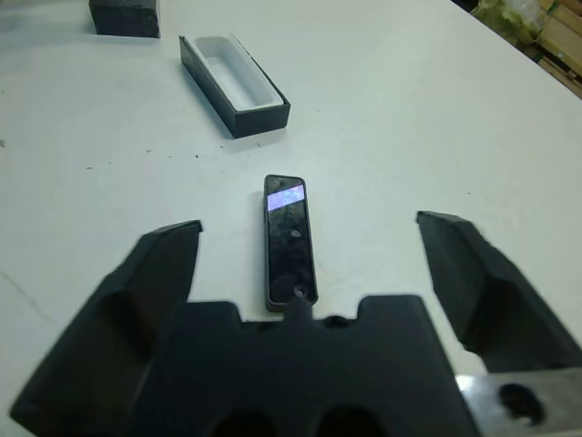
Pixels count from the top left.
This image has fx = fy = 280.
Of the two, point (285, 82) and point (423, 24), which one is farther back?
It would be point (423, 24).
Camera distance of point (102, 74)?
It's roughly 23.0 centimetres from the lens.
What's the z-distance of point (513, 59) from the camera?
It's about 47.7 centimetres away.
Is point (549, 23) in excess of 310 centimetres from the lens? Answer yes or no.
no
How far is point (31, 83) from me, looking through this camera?
It's roughly 20.9 centimetres from the lens.
